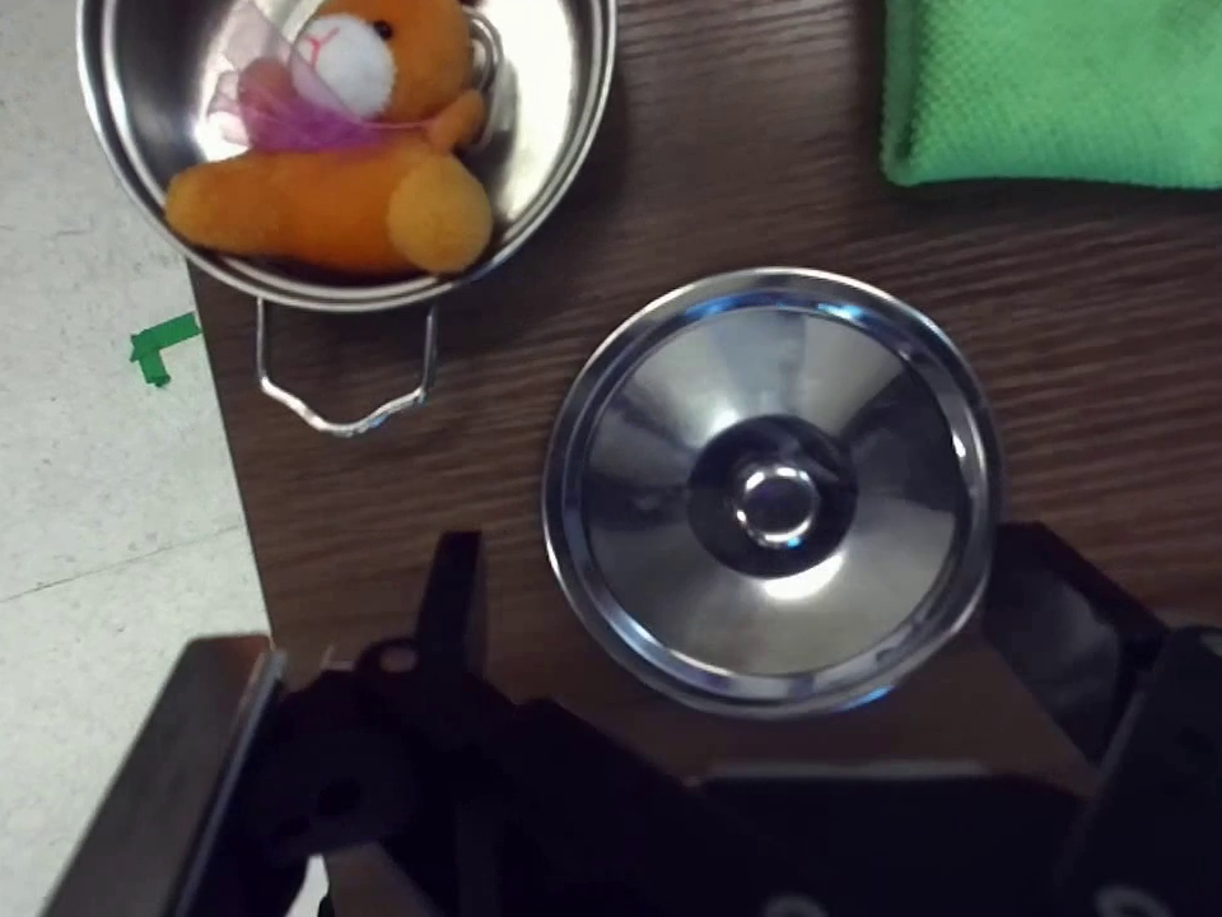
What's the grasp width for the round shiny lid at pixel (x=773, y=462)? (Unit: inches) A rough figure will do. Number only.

4

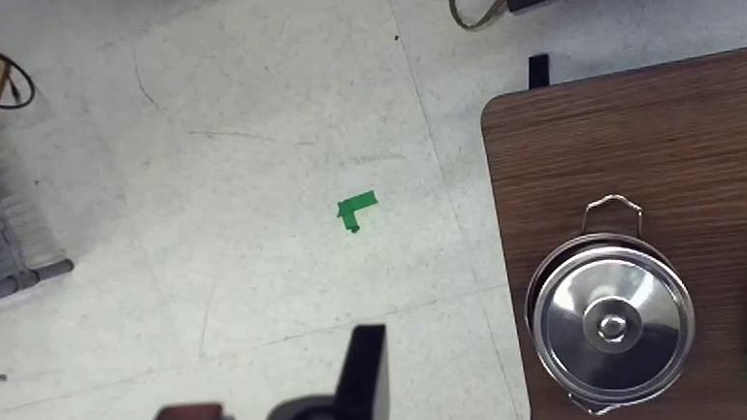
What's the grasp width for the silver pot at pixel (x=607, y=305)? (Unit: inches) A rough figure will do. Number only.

4

